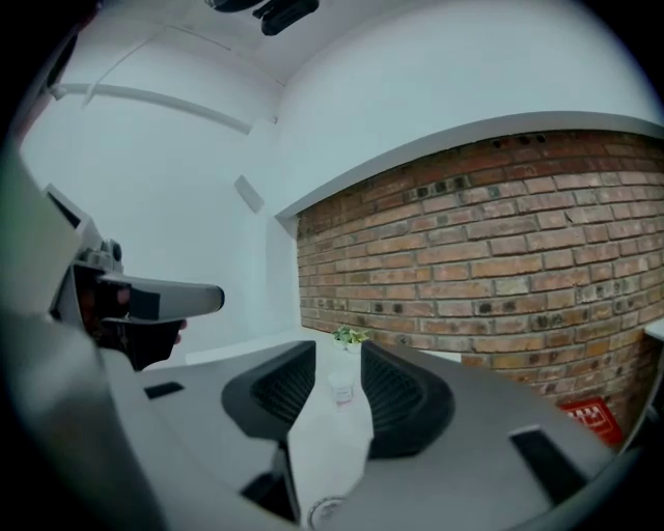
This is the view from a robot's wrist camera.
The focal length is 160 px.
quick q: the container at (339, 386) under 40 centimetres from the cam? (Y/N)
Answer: Y
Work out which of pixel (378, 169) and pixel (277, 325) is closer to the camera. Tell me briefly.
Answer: Between pixel (378, 169) and pixel (277, 325), the one that comes first in depth is pixel (378, 169).
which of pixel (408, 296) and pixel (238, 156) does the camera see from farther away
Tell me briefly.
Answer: Between pixel (238, 156) and pixel (408, 296), the one that lies farther from the camera is pixel (238, 156).
